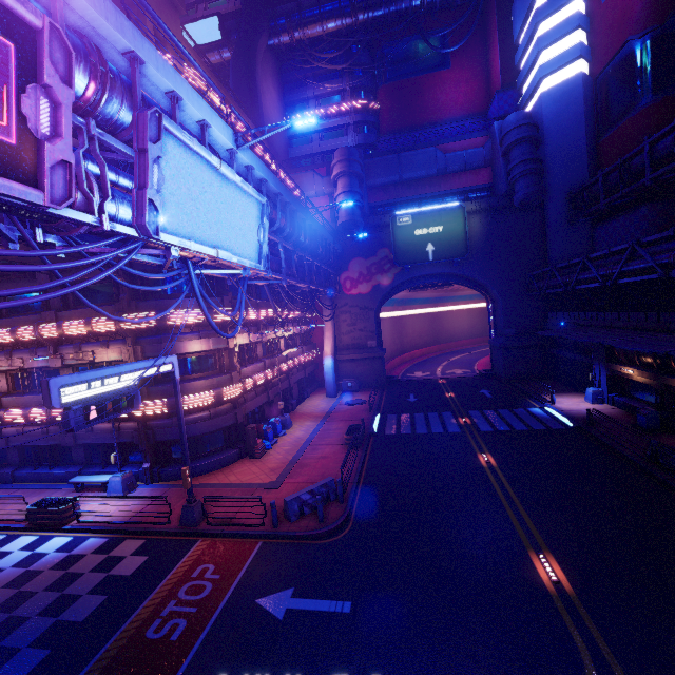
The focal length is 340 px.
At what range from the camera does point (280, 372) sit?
90.9 ft

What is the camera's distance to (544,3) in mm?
31109

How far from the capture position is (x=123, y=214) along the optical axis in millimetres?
8859

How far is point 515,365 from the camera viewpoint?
34750 millimetres

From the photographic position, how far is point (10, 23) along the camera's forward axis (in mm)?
5258

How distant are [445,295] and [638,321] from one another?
43974 millimetres

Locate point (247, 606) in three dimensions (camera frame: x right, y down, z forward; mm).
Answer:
(-2693, 8047, 10078)

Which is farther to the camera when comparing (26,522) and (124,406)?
(26,522)

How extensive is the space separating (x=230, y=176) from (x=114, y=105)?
3910 mm

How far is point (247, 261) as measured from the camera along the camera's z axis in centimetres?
1339

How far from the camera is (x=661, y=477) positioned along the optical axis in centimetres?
1435

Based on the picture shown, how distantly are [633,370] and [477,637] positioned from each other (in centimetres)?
2037

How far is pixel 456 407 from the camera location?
27875 millimetres

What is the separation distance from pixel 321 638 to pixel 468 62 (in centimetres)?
5795

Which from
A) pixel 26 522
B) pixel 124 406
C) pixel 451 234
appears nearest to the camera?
pixel 124 406

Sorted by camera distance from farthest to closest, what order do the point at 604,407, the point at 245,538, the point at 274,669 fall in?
the point at 604,407 > the point at 245,538 > the point at 274,669

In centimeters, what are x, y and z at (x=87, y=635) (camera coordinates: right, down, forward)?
(-717, 852, 966)

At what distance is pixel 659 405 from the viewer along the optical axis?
20141 mm

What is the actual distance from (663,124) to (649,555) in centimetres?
2834

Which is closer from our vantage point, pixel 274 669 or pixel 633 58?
pixel 274 669

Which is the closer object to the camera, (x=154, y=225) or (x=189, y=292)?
(x=154, y=225)

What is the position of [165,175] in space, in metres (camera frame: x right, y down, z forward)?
(-4.49, -4.22, 8.80)

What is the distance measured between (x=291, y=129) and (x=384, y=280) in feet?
91.4
